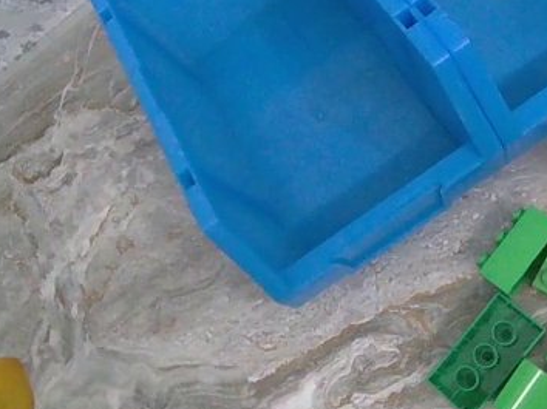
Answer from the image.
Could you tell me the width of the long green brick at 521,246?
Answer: roughly 1.0 inches
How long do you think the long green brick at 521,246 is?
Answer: About 1.9 inches.
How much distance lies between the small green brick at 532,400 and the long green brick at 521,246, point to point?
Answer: They're about 3.1 inches apart.
